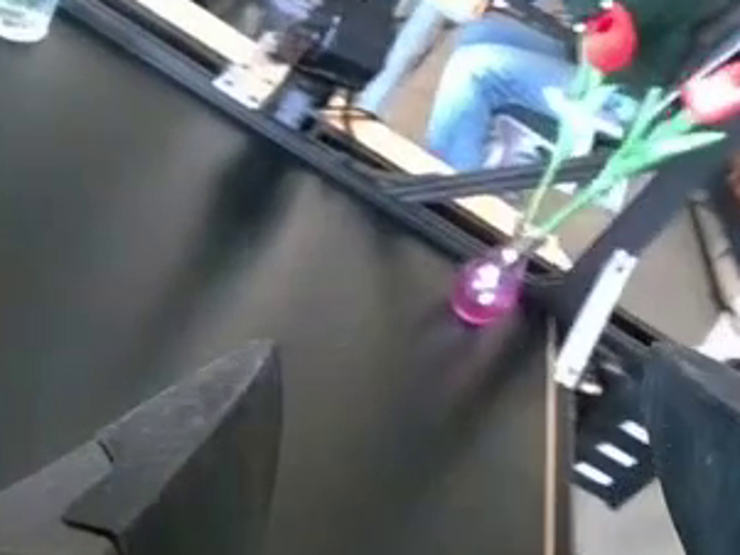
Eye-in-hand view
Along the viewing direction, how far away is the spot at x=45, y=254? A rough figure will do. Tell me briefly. Looking through the camera, the spot at x=45, y=254 is about 22in away.
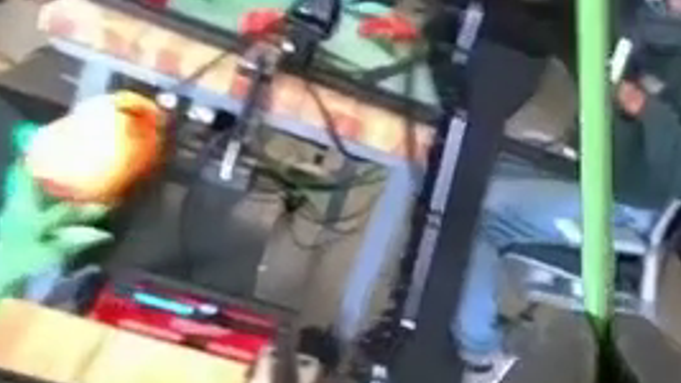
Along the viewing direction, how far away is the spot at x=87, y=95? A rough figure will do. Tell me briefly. Looking through the camera, the spot at x=87, y=95 is about 65in away.
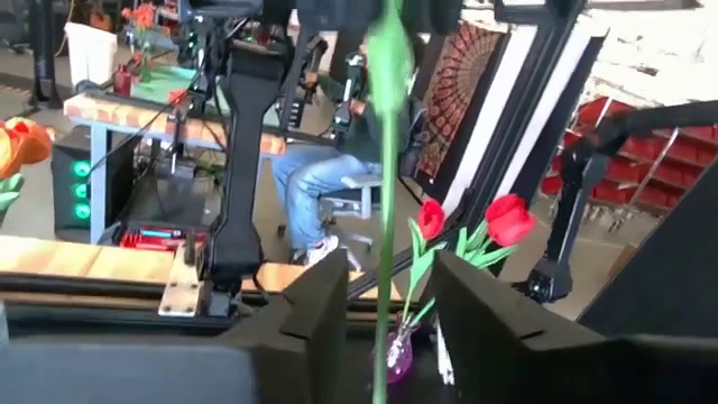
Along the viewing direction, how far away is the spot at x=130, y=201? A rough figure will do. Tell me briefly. Looking through the camera, the spot at x=130, y=201 is about 76in away.
